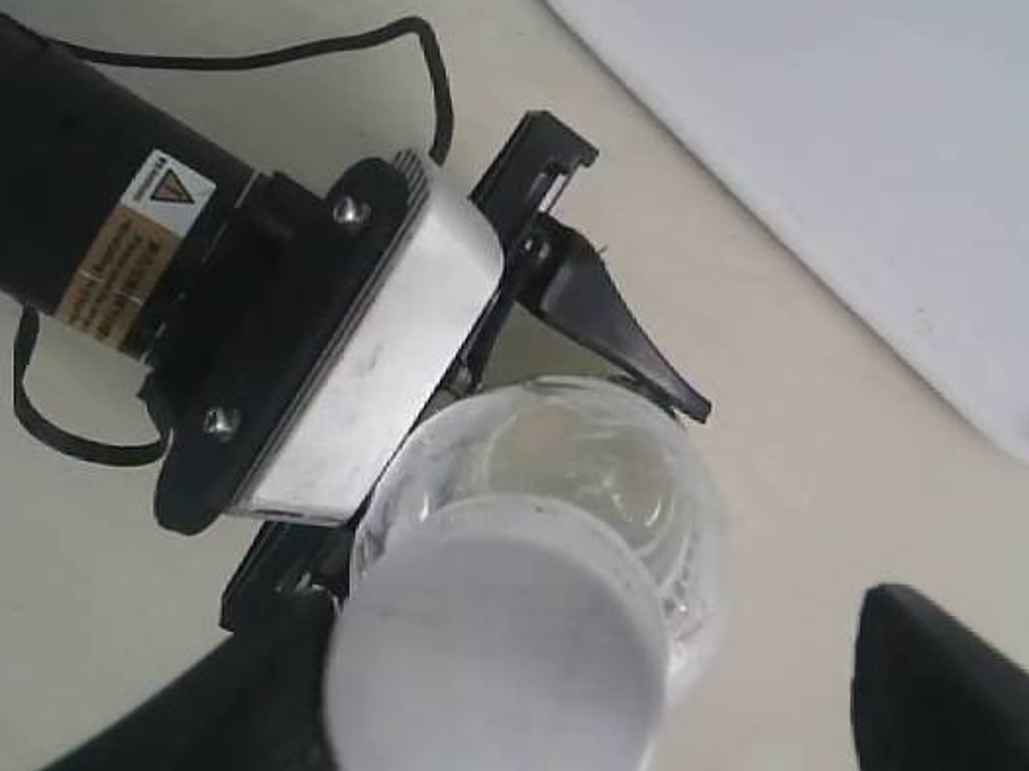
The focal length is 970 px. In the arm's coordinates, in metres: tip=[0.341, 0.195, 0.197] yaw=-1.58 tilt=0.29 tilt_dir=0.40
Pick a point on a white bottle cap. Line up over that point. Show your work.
White bottle cap: pixel (501, 648)
Where the gripper would land: (605, 662)
Error right in the image ≈ -0.010 m
Error up in the image ≈ 0.007 m
Image right, in the arm's axes = (cos(yaw), sin(yaw)) = (cos(-1.58), sin(-1.58)) = (-0.009, -1.000)
Image up, in the arm's axes = (-sin(yaw), cos(yaw)) = (1.000, -0.009)
Move = error right · image right + error up · image up = -0.010 · (-0.009, -1.000) + 0.007 · (1.000, -0.009) = (0.007, 0.010) m
Target = tip + move = (0.341, 0.195) + (0.007, 0.010) = (0.348, 0.205) m
Length of the move = √(0.007² + 0.010²) = 0.012 m
Lined up already (within 0.02 m)? 0.012 < 0.02, so yes
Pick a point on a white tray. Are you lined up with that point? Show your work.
White tray: pixel (980, 142)
Where the gripper would land: (605, 662)
Error right in the image ≈ 0.103 m
Error up in the image ≈ 0.099 m
Image right, in the arm's axes = (cos(yaw), sin(yaw)) = (cos(-1.58), sin(-1.58)) = (-0.009, -1.000)
Image up, in the arm's axes = (-sin(yaw), cos(yaw)) = (1.000, -0.009)
Move = error right · image right + error up · image up = 0.103 · (-0.009, -1.000) + 0.099 · (1.000, -0.009) = (0.098, -0.104) m
Target = tip + move = (0.341, 0.195) + (0.098, -0.104) = (0.439, 0.091) m
Length of the move = √(0.098² + (-0.104)²) = 0.143 m
Lined up (within 0.02 m)? 0.143 ≥ 0.02, so no
